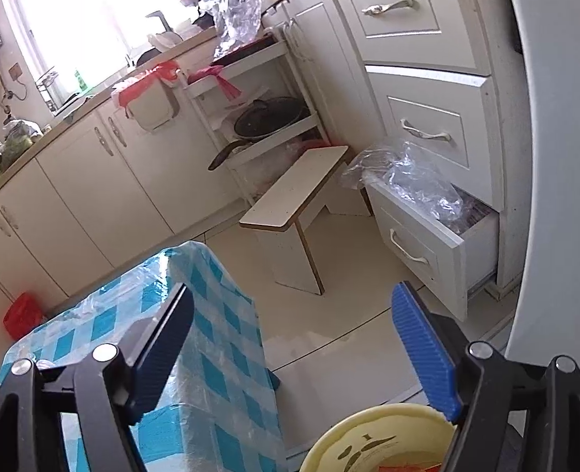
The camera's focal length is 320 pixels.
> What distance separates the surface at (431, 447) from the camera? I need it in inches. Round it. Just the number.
15
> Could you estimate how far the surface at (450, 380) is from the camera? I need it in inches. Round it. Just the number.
3
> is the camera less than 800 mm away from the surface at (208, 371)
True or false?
True.
